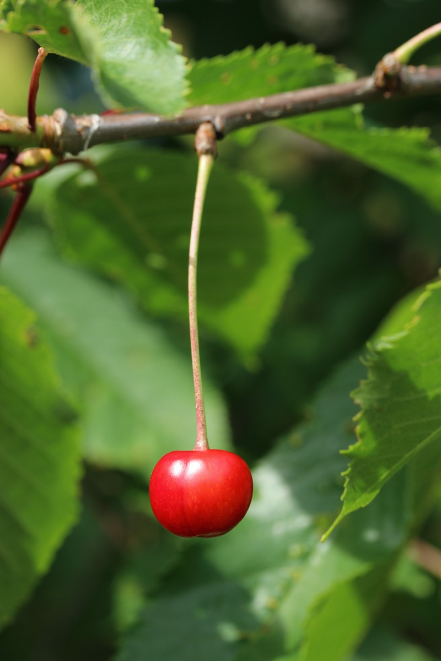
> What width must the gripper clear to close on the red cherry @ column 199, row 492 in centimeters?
1.5 cm
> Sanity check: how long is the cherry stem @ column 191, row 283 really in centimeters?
5.1 cm
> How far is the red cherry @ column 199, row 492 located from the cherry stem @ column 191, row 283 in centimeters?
3.3 cm
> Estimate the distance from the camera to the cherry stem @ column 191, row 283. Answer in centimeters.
15.8 cm
